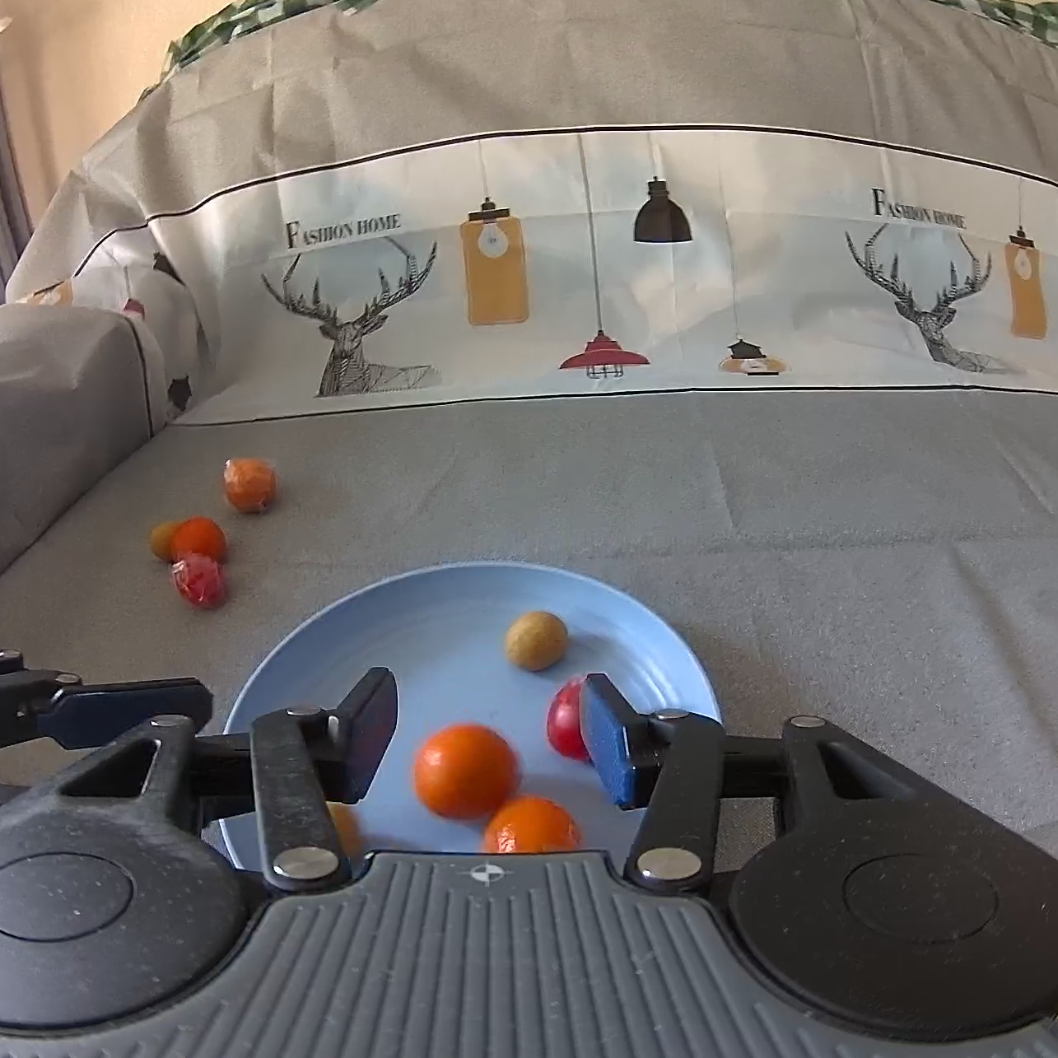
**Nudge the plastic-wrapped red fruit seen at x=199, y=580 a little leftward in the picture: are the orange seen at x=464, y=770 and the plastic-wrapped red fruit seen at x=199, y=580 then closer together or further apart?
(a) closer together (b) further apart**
(b)

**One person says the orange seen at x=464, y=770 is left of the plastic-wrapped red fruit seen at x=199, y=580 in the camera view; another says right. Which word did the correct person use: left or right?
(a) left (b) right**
(b)

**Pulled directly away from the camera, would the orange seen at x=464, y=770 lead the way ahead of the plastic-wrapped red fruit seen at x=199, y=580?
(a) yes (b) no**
(b)

